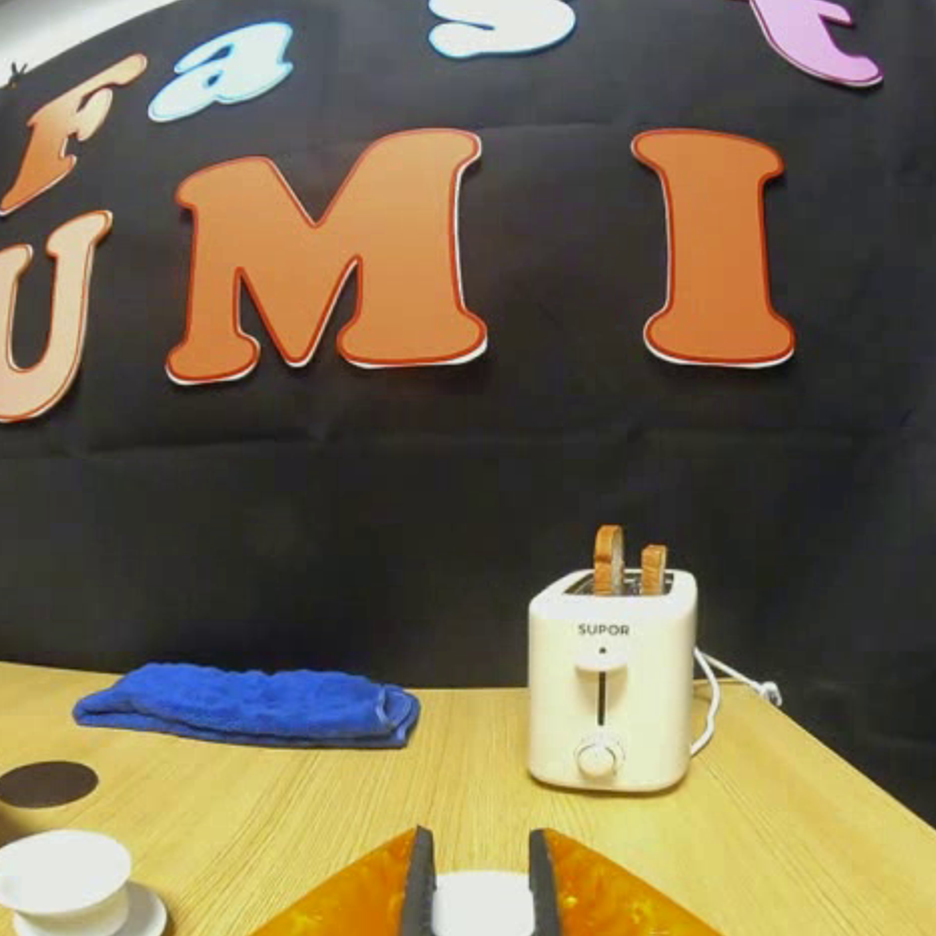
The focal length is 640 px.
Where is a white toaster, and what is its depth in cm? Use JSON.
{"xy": [614, 642], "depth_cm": 42.9}
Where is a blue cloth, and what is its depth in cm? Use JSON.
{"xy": [239, 706], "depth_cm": 59.9}
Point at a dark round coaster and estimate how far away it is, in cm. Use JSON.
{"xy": [53, 782], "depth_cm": 43.4}
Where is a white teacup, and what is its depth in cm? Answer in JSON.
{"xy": [53, 876], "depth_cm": 23.4}
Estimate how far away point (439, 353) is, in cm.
62.4
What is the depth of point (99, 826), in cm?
37.7
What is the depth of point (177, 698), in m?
0.602
